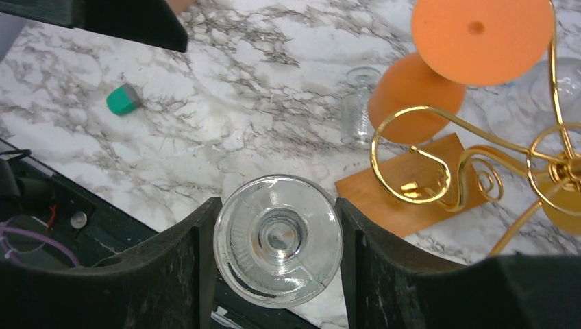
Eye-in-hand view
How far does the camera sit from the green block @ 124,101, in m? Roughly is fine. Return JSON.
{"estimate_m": 0.53}
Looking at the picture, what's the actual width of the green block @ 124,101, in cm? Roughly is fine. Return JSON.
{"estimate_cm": 5}
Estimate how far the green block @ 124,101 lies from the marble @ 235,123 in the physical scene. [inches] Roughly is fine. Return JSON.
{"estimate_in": 8}
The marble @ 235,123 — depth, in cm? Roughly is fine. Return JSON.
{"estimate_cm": 53}
